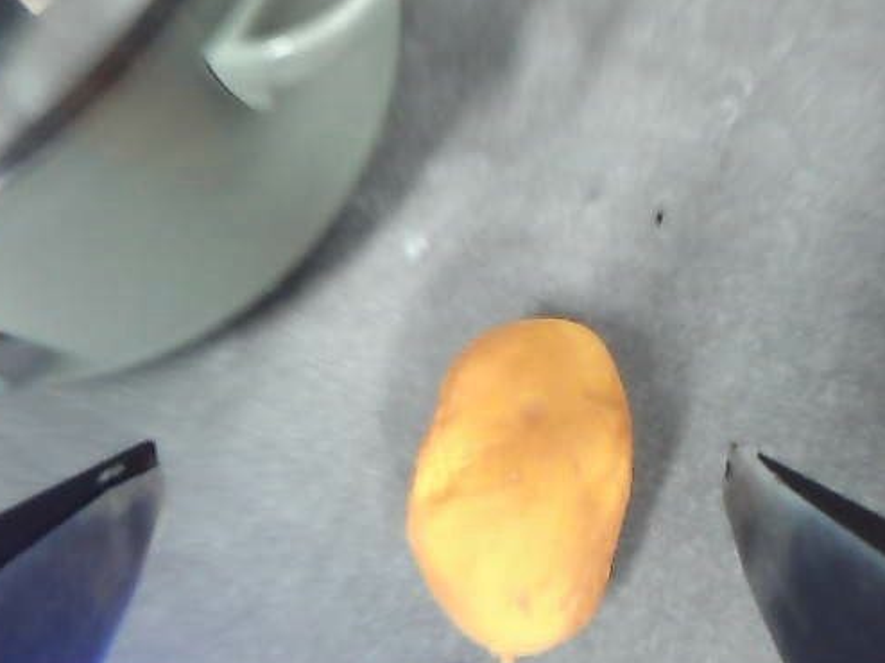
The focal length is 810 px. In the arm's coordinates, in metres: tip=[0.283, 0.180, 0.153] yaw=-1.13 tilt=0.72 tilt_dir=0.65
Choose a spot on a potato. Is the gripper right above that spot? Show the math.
Potato: pixel (524, 484)
Where the gripper would land: (496, 506)
Gap right in the picture ≈ 0.007 m
Gap up in the picture ≈ 0.006 m
Picture right, in the arm's axes = (cos(yaw), sin(yaw)) = (cos(-1.13), sin(-1.13)) = (0.427, -0.904)
Picture up, in the arm's axes = (-sin(yaw), cos(yaw)) = (0.904, 0.427)
Move = gap right × picture right + gap up × picture up = 0.007 × (0.427, -0.904) + 0.006 × (0.904, 0.427) = (0.008, -0.004) m
New position = tip + move = (0.283, 0.180) + (0.008, -0.004) = (0.291, 0.176) m
Distance to move = √(0.008² + (-0.004)²) = 0.009 m
Lined up (within 0.02 m)? 0.009 < 0.02, so yes
